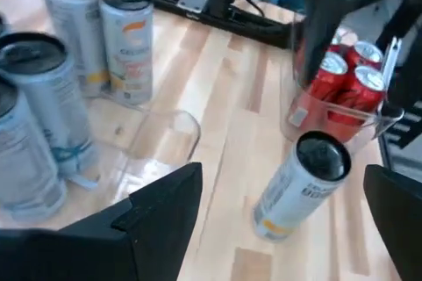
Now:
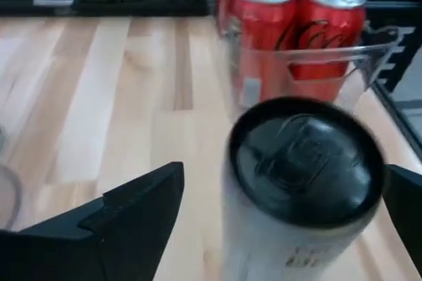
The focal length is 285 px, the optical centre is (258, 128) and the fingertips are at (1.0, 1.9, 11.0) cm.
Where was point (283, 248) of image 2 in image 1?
[303, 183]
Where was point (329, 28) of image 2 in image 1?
[359, 97]
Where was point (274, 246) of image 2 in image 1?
[300, 181]
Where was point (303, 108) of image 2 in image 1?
[327, 138]
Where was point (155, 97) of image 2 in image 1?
[237, 96]
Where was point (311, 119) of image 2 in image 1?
[329, 144]
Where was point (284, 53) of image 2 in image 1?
[326, 103]
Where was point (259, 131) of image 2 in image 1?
[305, 142]
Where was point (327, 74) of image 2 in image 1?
[349, 122]
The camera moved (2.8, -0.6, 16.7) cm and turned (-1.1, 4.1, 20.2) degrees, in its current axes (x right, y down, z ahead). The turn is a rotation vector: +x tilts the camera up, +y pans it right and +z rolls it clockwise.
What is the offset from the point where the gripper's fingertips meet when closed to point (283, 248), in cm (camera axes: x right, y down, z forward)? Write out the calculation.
Same point in image 1: (303, 183)
Lens distortion: small
Corrected for the turn = (303, 183) rotated by (1.1, -4.1, -20.2) degrees = (298, 162)
Shift in y = 162 - 248 = -86 px
Pixels from centre = 162 - 128 = 34 px
Depth = (focal length * move down - pixels from centre * move ahead) / shift = (285 * (-0.6) - 34 * 16.7) / (-86) = (-171 - 567.8) / (-86) = -738.8 / (-86) = 8.6 cm
Right of the camera = (x - centre x) * depth / focal length = (283 - 258) * 8.6 / 285 = 0.8 cm
Down from the camera = (y - centre y) * depth / focal length = (248 - 128) * 8.6 / 285 = 3.6 cm
From the fingertips = (right, down, depth) - fingertips = (0.8, 3.6, 8.6) - (1.0, 1.9, 11.0) = (-0.2, 1.7, -2.4) cm
Between the fingers? maybe
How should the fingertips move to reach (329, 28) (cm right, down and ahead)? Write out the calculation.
Same point in image 1: (359, 97)
Lens distortion: small
Corrected for the turn = (359, 97) rotated by (1.1, -4.1, -20.2) degrees = (320, 63)
Shift in y = 63 - 28 = 35 px
Pixels from centre = 63 - 128 = -65 px
Depth = (focal length * move down - pixels from centre * move ahead) / shift = (285 * (-0.6) - (-65) * 16.7) / 35 = (-171 - (-1085.5)) / 35 = 914.5 / 35 = 26.1 cm
Right of the camera = (x - centre x) * depth / focal length = (329 - 258) * 26.1 / 285 = 6.5 cm
Down from the camera = (y - centre y) * depth / focal length = (28 - 128) * 26.1 / 285 = -9.2 cm
From the fingertips = (right, down, depth) - fingertips = (6.5, -9.2, 26.1) - (1.0, 1.9, 11.0) = (5.5, -11.1, 15.1) cm
Between the fingers? no
